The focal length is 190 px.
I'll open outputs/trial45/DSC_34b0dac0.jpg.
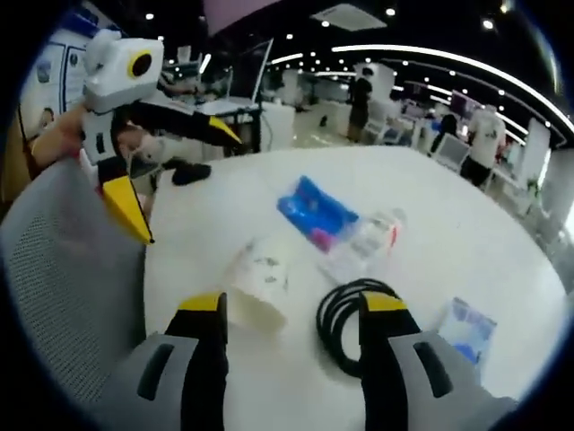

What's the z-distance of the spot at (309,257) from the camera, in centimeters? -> 24.6
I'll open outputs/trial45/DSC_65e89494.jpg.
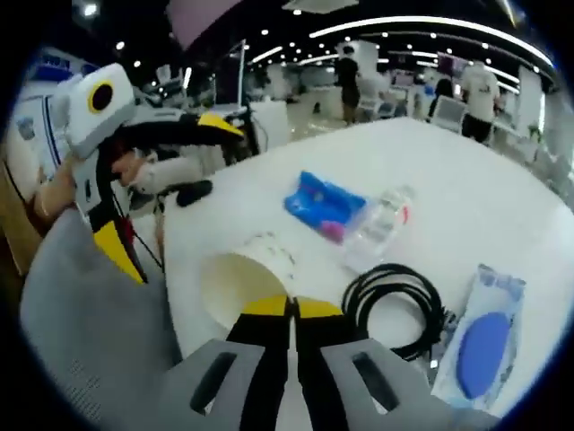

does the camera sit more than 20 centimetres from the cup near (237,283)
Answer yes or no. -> No
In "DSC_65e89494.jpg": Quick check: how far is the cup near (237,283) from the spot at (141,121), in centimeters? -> 17.5
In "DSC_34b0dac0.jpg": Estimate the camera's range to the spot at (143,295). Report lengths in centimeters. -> 16.4
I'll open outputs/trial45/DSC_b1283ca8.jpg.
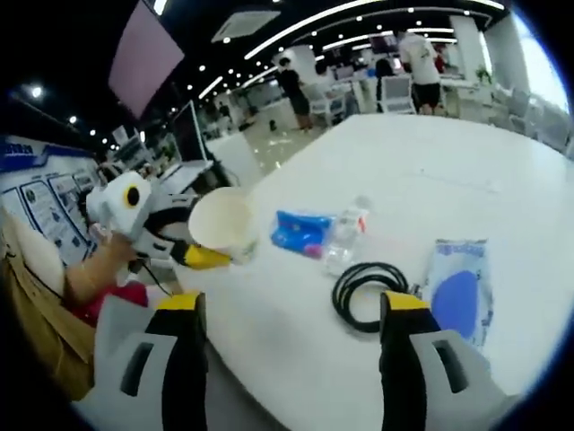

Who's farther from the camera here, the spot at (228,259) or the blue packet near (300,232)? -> blue packet near (300,232)
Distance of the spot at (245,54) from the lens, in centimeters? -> 366.6
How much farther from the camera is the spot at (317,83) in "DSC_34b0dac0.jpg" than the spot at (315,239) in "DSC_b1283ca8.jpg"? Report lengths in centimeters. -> 382.2
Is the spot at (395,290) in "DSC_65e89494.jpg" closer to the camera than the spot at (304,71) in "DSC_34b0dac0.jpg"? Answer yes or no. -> Yes
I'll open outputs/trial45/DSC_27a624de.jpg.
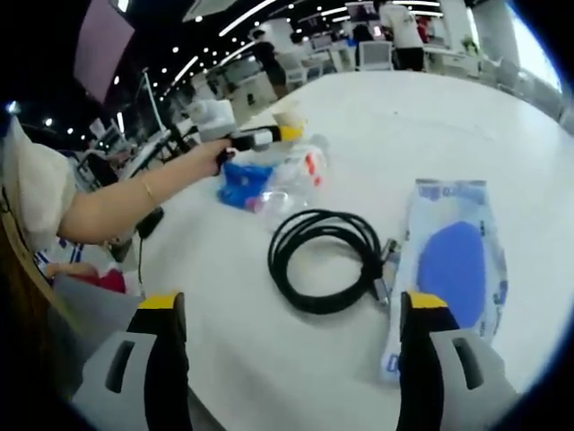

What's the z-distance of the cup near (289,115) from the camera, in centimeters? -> 31.9
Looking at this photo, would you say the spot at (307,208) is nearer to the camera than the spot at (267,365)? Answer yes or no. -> No
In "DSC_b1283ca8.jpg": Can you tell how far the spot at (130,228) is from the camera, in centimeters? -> 16.1
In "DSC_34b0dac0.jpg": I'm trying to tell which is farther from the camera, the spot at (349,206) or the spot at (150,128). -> spot at (349,206)
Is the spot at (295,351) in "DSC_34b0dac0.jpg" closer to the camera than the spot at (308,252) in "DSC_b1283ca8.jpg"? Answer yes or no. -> Yes
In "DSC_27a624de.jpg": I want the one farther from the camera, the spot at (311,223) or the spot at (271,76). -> spot at (271,76)
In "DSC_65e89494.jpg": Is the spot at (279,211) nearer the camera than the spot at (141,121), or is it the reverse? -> spot at (141,121)
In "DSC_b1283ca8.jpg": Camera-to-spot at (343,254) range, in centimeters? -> 27.7
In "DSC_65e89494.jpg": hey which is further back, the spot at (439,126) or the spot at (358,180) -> spot at (439,126)
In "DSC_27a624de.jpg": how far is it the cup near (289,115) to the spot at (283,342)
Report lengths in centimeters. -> 34.5
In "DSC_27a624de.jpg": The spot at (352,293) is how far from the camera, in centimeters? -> 14.1
